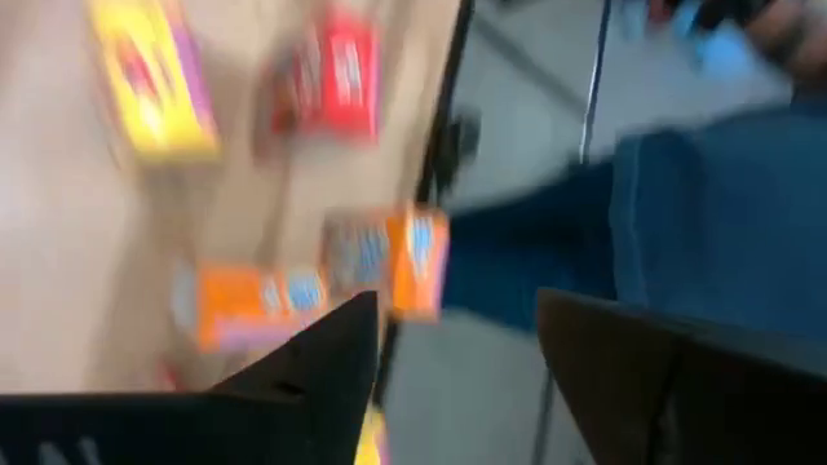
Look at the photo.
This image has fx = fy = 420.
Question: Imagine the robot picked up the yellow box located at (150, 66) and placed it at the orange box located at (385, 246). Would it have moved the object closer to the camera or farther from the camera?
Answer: farther

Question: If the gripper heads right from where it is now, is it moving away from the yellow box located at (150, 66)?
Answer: Yes.

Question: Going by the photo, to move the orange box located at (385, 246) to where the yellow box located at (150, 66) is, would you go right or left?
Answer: left

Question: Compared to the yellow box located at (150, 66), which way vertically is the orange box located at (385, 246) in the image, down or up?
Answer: down

